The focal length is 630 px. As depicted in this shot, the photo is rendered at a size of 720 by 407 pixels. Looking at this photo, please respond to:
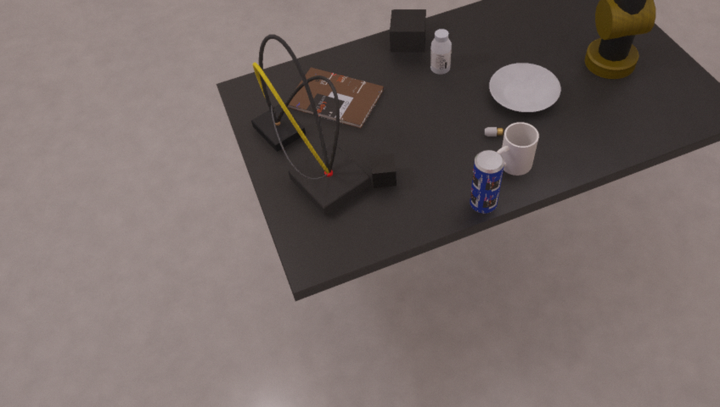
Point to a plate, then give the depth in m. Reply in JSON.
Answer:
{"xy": [525, 87], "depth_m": 1.406}

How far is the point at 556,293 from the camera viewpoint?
70.87 inches

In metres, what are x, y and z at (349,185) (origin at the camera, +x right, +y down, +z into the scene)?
(-0.021, -0.036, 1.249)

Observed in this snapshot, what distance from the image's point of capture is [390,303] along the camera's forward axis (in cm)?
182.1

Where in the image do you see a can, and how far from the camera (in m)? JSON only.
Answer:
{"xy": [486, 181], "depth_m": 1.134}

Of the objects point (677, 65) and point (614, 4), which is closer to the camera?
point (614, 4)

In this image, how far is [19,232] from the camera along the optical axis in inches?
81.66

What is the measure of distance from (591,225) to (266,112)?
1.094m

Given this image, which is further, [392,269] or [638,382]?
[392,269]

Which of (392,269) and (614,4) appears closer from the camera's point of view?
(614,4)

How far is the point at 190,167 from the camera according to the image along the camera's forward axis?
2185 millimetres

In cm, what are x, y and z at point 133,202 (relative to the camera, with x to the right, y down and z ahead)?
(-76.1, -0.4, 211.3)

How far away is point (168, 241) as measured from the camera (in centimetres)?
200.9

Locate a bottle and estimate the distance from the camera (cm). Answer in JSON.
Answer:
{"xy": [441, 52], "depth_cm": 140.6}

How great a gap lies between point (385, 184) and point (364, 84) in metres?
0.293

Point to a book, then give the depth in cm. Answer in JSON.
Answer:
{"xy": [349, 93], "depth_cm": 142.7}

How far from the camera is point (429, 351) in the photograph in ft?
5.668

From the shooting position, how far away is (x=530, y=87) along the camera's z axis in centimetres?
140.5

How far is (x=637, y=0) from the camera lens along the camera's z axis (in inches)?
49.72

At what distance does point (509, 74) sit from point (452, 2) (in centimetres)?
130.2

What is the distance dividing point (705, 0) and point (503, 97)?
1630 millimetres
